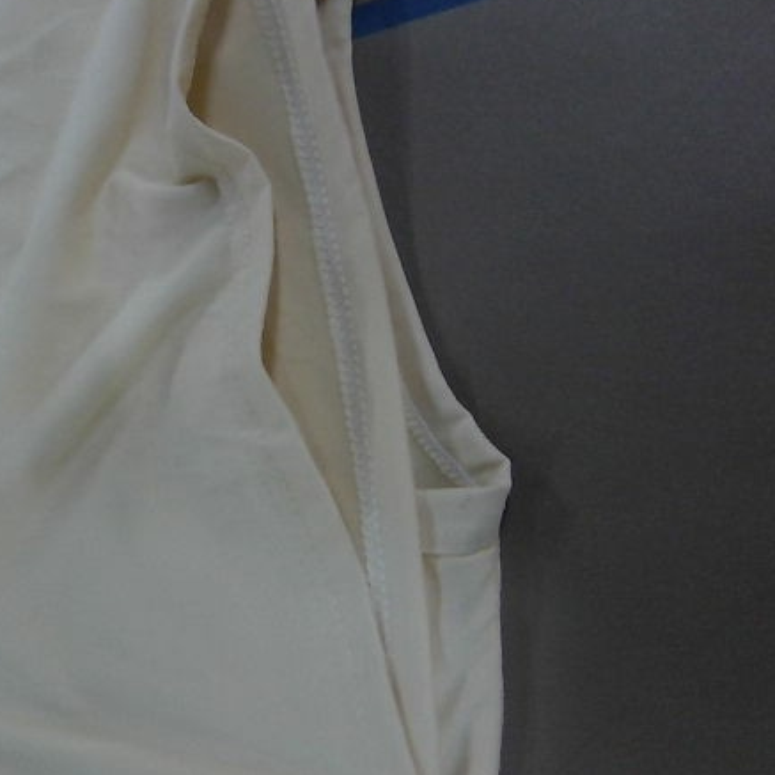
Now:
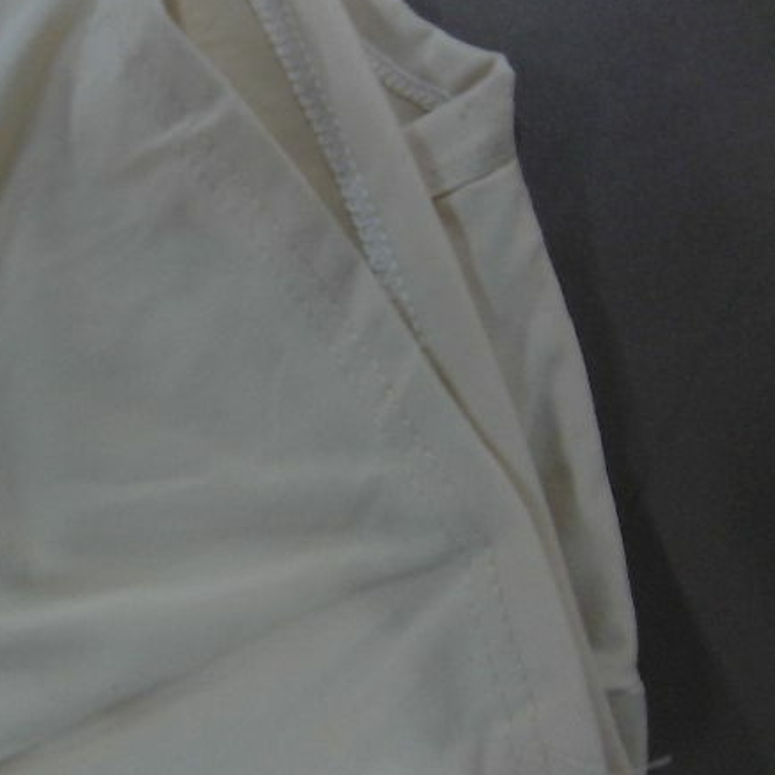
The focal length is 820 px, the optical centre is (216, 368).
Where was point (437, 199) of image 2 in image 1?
[426, 556]
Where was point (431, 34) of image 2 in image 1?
[462, 419]
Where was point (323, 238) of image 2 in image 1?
[337, 547]
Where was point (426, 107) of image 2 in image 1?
[442, 472]
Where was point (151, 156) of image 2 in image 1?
[226, 435]
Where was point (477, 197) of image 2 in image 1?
[457, 569]
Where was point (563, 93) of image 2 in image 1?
[547, 504]
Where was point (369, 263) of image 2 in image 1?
[367, 577]
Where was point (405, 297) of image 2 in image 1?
[385, 616]
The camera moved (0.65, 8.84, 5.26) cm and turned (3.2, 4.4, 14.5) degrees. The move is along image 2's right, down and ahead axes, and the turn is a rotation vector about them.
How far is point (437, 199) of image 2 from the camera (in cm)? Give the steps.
Same point in image 1: (426, 556)
Lens distortion: small
Corrected for the turn = (426, 556) rotated by (-3.2, -4.4, -14.5) degrees = (408, 550)
Parallax in y = 550 - 199 = 351 px
Pixels from centre = 550 - 368 = 182 px
Depth = (focal length * move down - pixels from centre * move ahead) / parallax = (820 * 8.84 - 182 * 5.26) / 351 = (7248.8 - 957.32) / 351 = 6291.48 / 351 = 17.9 cm
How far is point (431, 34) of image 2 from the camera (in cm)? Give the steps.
Same point in image 1: (462, 419)
Lens distortion: small
Corrected for the turn = (462, 419) rotated by (-3.2, -4.4, -14.5) degrees = (407, 409)
Parallax in y = 409 - 34 = 375 px
Pixels from centre = 409 - 368 = 41 px
Depth = (focal length * move down - pixels from centre * move ahead) / parallax = (820 * 8.84 - 41 * 5.26) / 375 = (7248.8 - 215.66) / 375 = 7033.14 / 375 = 18.8 cm
